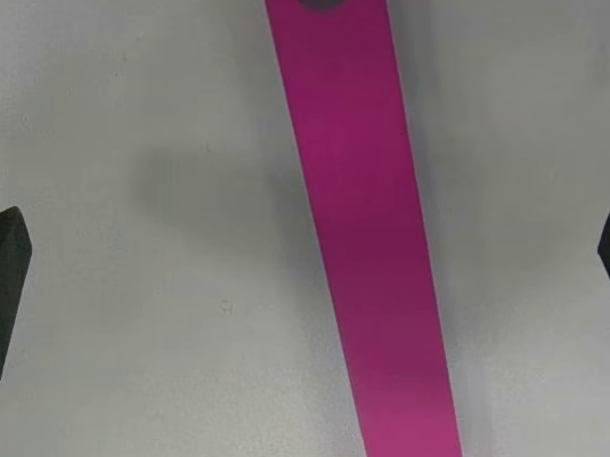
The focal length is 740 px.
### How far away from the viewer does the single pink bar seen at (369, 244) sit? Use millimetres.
142 mm

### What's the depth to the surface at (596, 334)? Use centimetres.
16.2 cm

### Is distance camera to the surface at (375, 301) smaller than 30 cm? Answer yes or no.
yes

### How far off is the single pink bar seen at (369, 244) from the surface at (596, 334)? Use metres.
0.059 m

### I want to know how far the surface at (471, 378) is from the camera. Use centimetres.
16.4 cm

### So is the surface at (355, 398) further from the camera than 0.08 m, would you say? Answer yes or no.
yes

